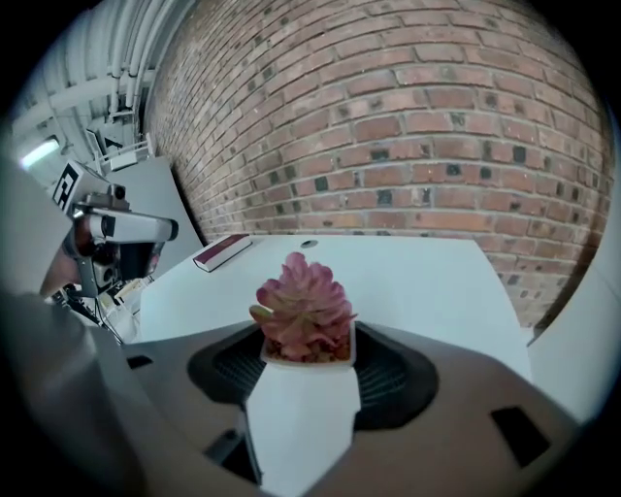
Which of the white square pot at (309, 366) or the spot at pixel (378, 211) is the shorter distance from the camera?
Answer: The white square pot at (309, 366) is closer to the camera.
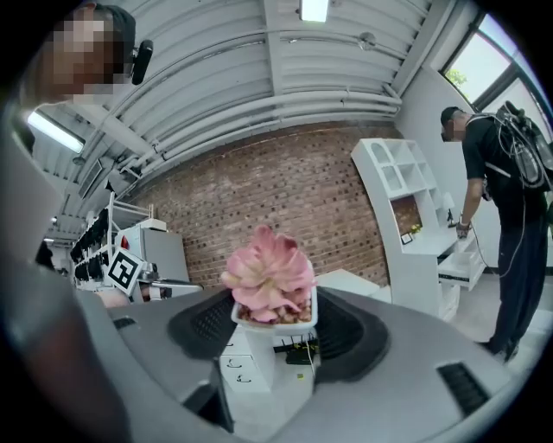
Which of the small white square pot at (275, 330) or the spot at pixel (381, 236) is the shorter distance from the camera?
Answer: The small white square pot at (275, 330) is closer to the camera.
